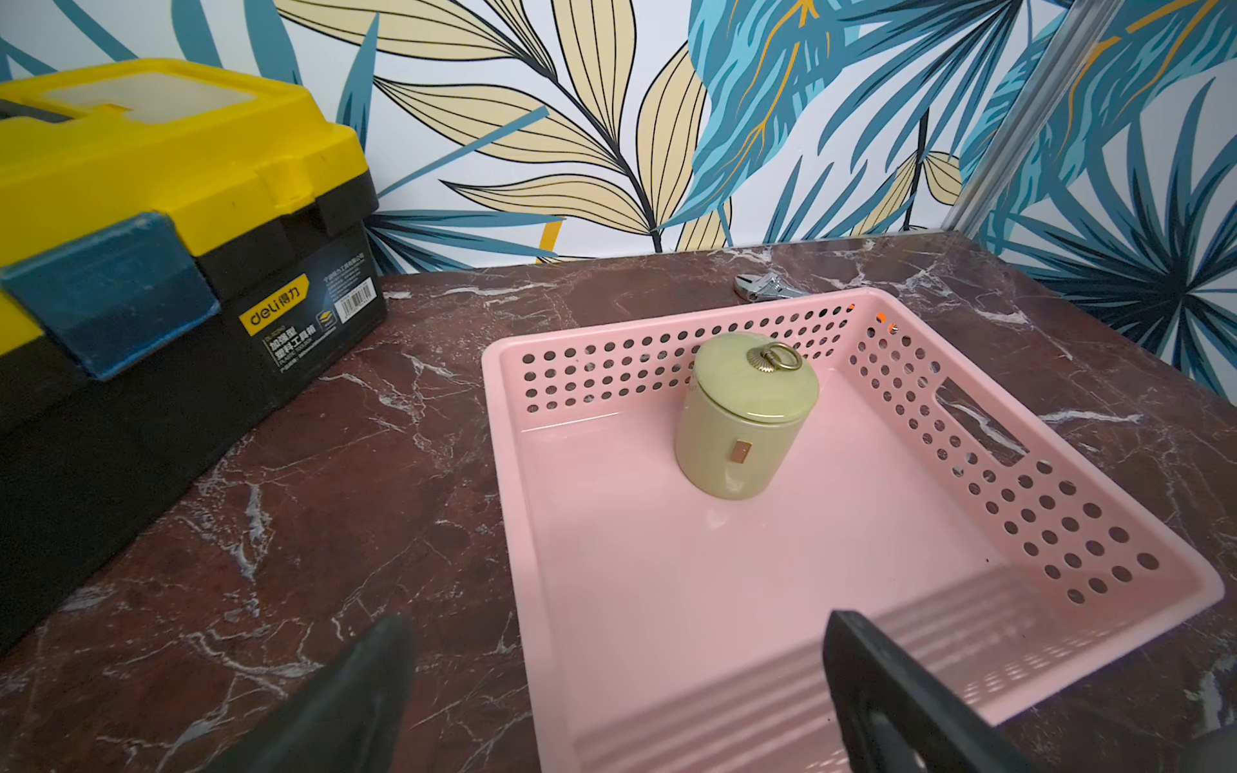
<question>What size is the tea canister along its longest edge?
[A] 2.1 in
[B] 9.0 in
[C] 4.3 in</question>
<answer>C</answer>
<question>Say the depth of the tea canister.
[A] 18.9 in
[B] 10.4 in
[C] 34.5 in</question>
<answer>B</answer>
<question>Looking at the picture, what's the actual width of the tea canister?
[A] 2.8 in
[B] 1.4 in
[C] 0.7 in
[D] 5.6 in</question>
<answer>A</answer>
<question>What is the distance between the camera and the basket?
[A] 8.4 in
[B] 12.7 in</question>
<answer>B</answer>
